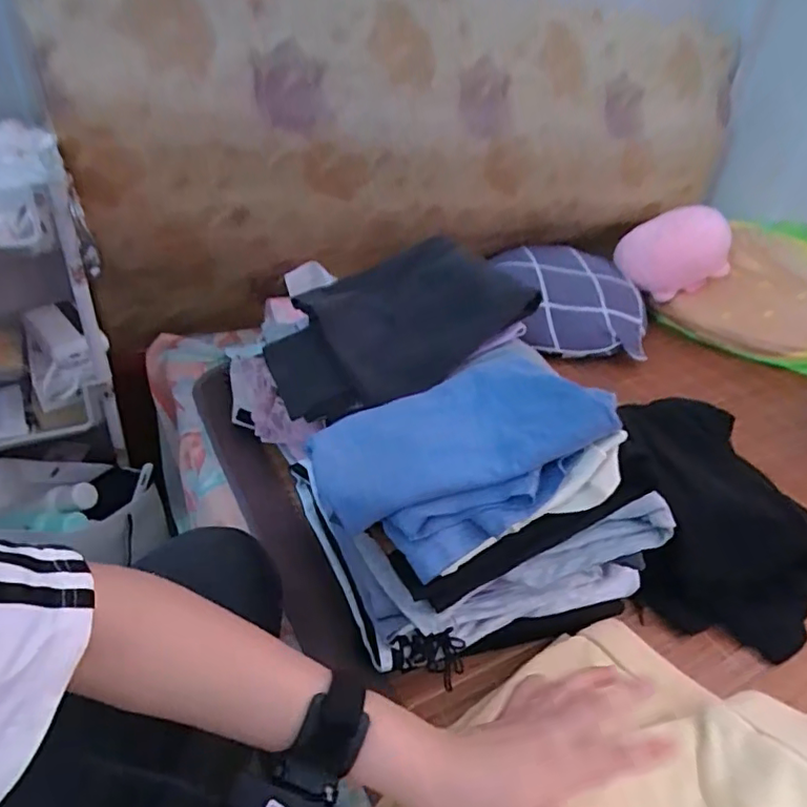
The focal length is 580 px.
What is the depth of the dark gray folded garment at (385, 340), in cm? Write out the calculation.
Edges: (282, 401), (539, 291)
True size ≈ 31.9 cm
Apparent size = √((539 - 282)² + (401 - 291)²) = 280 px
Depth = focal length · true size / apparent size = 580 · 31.9 / 280 = 66.1 cm
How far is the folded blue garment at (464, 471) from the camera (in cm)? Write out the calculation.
Edges: (344, 530), (613, 397)
True size ≈ 24.6 cm
Apparent size = √((613 - 344)² + (530 - 397)²) = 300 px
Depth = focal length · true size / apparent size = 580 · 24.6 / 300 = 47.6 cm
